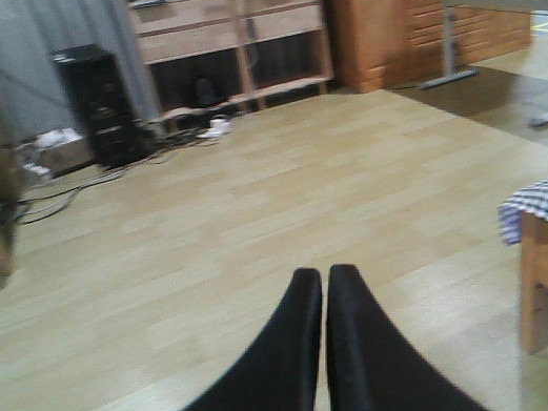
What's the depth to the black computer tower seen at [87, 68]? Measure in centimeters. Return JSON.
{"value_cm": 263}
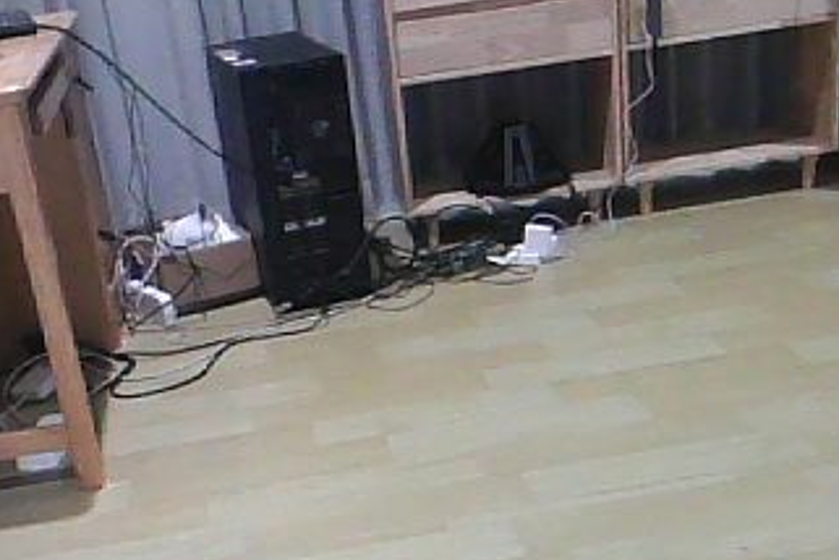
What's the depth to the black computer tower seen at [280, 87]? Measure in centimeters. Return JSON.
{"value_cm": 296}
